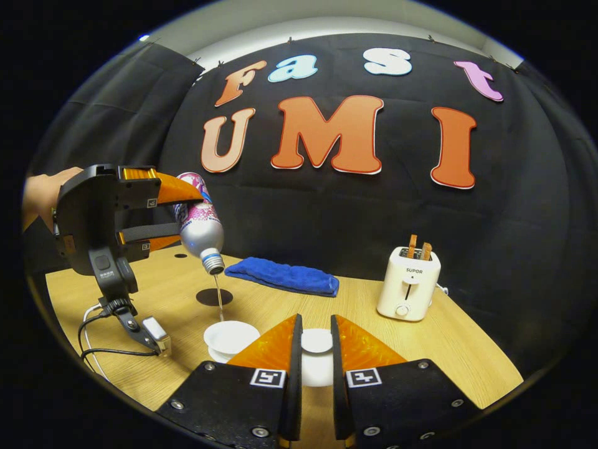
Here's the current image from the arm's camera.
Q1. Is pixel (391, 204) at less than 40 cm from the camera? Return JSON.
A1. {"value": false}

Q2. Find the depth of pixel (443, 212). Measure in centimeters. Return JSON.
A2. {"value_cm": 46.1}

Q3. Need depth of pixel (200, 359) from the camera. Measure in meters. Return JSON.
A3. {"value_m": 0.222}

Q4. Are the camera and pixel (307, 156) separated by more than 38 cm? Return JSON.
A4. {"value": true}

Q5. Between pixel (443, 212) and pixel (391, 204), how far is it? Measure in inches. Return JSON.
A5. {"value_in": 6.4}

